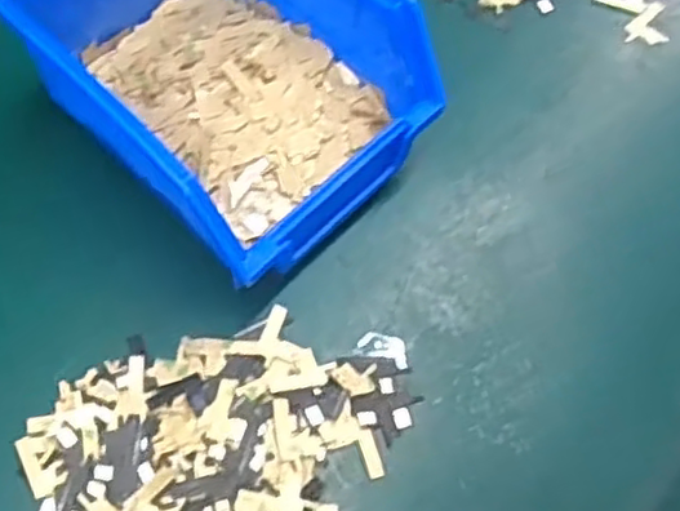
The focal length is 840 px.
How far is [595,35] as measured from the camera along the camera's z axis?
1.298 ft

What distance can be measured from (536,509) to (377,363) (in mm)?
70

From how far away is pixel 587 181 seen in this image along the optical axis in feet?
1.194

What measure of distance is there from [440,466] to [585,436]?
52mm

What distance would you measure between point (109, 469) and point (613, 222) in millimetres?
217

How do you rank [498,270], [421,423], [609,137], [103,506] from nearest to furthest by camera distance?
1. [103,506]
2. [421,423]
3. [498,270]
4. [609,137]

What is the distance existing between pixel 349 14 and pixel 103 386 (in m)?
0.164

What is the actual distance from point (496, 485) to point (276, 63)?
6.89 inches

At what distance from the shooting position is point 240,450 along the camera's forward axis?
29.0 cm

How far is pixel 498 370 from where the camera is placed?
323 mm

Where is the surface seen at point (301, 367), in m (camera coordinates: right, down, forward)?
(-0.015, 0.040, 0.309)

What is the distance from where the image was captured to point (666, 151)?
37.6 centimetres

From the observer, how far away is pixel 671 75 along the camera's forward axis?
1.297 feet

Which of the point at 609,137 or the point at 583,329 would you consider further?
the point at 609,137

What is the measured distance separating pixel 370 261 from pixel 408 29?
9.0 cm

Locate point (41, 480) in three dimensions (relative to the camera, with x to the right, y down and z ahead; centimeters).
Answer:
(-10.2, 7.8, 28.1)

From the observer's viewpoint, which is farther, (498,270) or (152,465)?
(498,270)

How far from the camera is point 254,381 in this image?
30.3 cm

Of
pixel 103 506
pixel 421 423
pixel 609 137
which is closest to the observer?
pixel 103 506

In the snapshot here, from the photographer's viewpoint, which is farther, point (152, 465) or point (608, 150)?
point (608, 150)

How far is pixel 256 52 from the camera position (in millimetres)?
335

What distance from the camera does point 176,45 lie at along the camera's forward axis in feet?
1.138

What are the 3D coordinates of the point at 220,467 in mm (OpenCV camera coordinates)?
(-41, 72, 288)
